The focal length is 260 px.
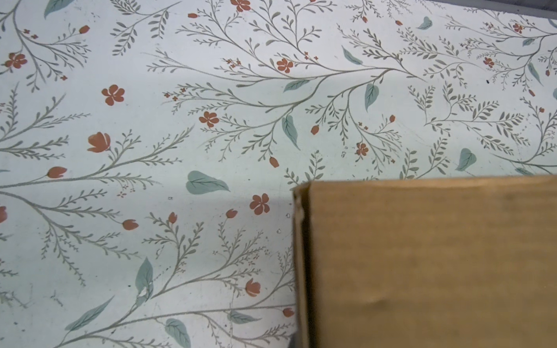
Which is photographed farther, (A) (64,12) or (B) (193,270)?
(A) (64,12)

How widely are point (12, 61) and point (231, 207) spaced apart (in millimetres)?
194

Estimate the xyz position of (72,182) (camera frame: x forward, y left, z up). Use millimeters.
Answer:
(206, 144, -7)

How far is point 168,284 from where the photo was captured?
0.189 meters

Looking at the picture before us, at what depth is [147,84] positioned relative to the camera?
23.9cm

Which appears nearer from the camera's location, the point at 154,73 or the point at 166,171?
the point at 166,171

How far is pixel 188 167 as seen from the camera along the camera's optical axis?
8.64 inches

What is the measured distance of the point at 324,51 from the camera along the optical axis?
0.278 metres

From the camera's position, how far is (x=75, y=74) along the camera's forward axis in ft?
0.768

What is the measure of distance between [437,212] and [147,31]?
0.916 ft

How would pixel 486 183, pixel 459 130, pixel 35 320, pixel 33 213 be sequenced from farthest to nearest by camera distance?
pixel 459 130 → pixel 33 213 → pixel 35 320 → pixel 486 183

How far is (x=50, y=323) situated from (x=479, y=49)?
47.7cm

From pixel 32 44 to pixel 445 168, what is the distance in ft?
1.211

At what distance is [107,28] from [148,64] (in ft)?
0.147

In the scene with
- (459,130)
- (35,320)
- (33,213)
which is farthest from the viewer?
(459,130)

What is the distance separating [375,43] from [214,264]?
267 mm

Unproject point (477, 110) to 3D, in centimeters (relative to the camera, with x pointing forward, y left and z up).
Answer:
(28.1, -22.7, 6.7)

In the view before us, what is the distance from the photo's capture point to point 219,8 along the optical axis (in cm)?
27.7

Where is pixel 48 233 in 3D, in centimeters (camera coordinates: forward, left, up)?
(19.3, 15.1, -3.8)

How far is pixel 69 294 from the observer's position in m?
0.181

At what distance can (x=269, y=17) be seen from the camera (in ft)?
0.927

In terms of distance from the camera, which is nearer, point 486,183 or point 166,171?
point 486,183

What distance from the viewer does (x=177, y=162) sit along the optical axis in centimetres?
22.0
